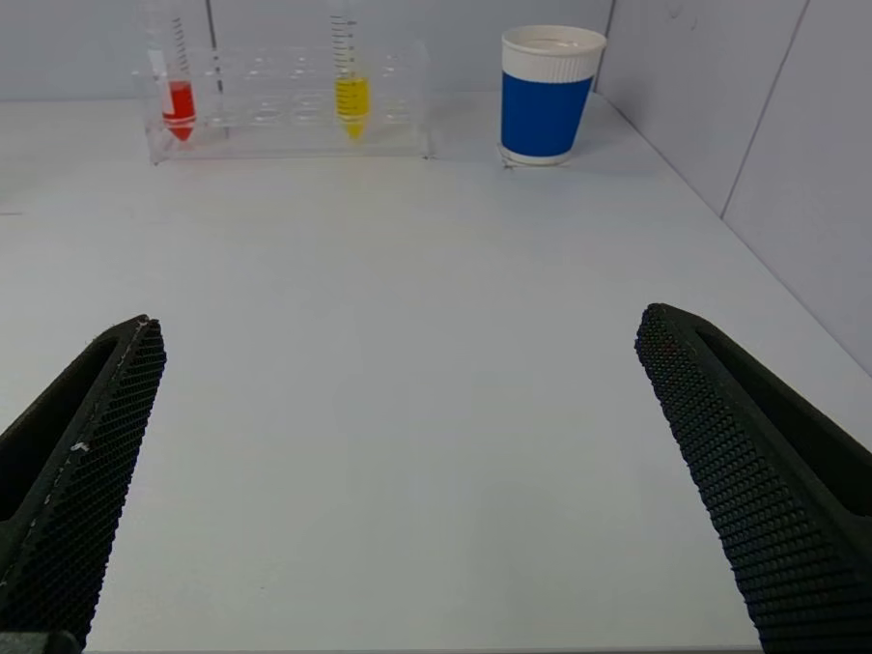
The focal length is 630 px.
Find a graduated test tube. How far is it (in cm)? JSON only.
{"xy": [350, 75], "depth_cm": 50.7}
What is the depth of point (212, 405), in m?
0.306
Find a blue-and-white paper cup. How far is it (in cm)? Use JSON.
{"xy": [551, 54], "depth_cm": 44.9}
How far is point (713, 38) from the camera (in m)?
0.443
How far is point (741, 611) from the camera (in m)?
0.219
